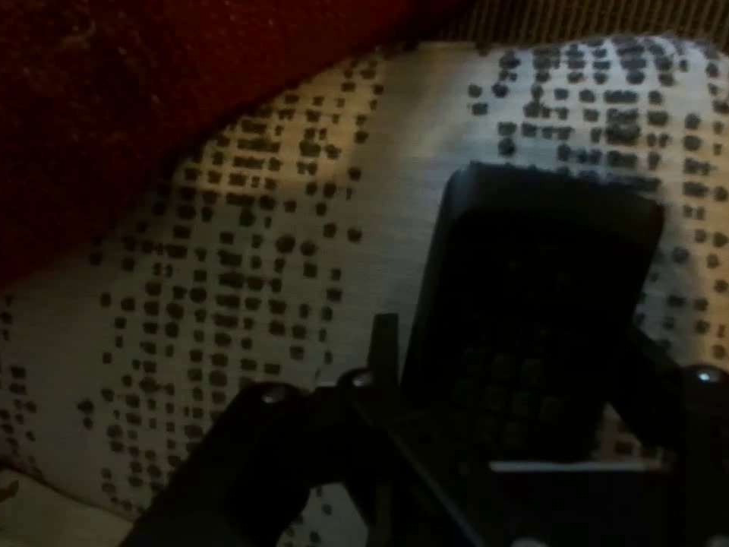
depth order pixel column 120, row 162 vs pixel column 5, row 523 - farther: pixel column 5, row 523
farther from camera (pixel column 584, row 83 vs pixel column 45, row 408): pixel column 45, row 408
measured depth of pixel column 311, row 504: 0.192 m
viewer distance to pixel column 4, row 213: 0.163 m
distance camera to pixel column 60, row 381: 0.209 m
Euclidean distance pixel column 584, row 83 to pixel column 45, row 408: 0.221 m
